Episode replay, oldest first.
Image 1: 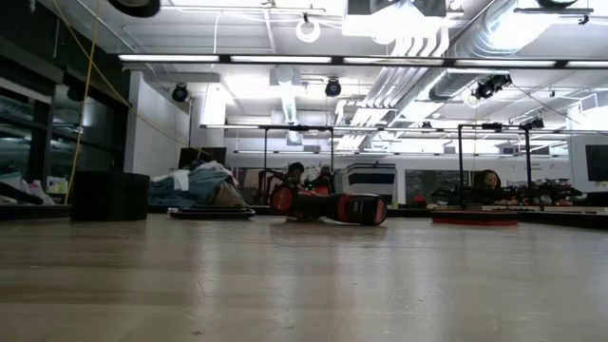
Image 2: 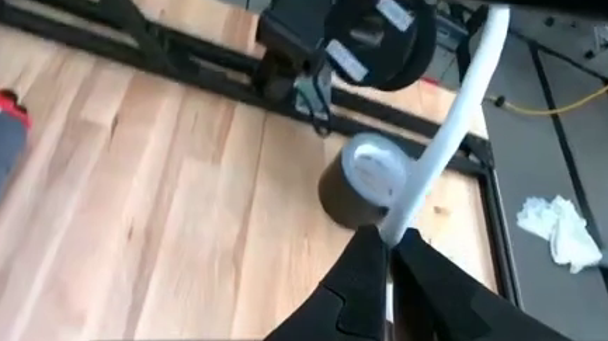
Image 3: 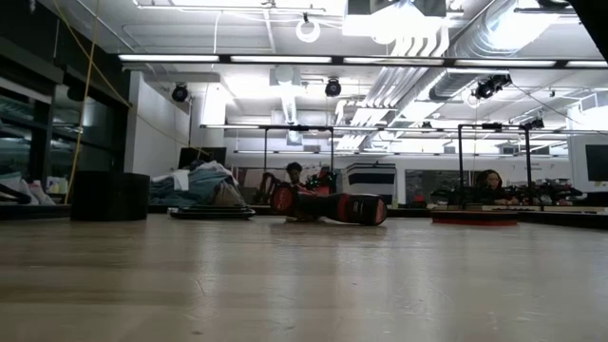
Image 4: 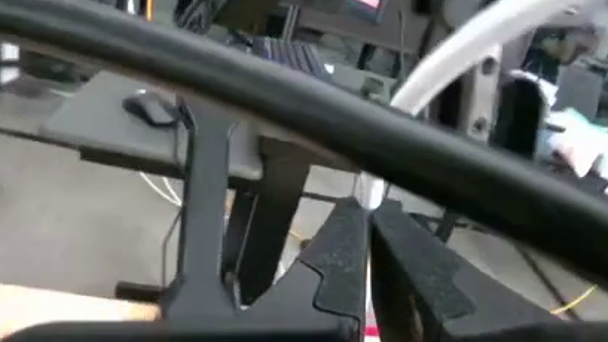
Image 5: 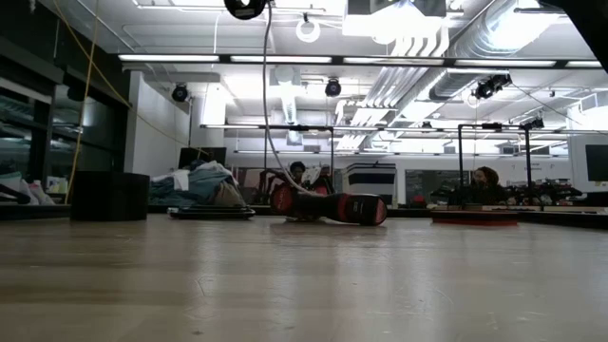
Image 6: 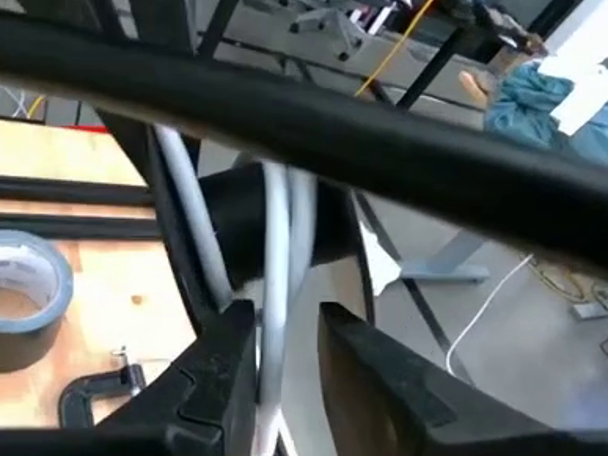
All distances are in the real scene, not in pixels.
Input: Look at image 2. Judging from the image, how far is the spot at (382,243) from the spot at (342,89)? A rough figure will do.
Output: 62 centimeters.
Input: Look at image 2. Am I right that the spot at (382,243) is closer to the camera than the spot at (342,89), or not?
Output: Yes.
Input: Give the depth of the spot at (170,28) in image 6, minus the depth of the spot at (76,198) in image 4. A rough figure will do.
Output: -204 centimeters.
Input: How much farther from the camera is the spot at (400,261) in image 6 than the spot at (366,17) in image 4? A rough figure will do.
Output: 136 centimeters.
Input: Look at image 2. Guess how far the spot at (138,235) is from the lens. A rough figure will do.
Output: 48 centimeters.
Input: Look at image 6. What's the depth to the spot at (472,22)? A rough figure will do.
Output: 245 centimeters.
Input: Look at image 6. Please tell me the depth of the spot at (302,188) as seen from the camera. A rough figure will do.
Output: 10 centimeters.
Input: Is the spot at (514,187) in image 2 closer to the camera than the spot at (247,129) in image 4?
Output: No.
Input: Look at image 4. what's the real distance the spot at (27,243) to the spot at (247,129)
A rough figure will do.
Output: 132 centimeters.
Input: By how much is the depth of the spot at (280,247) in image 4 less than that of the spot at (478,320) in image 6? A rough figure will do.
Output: 139 centimeters.
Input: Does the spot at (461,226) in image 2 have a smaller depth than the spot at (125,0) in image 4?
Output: Yes.
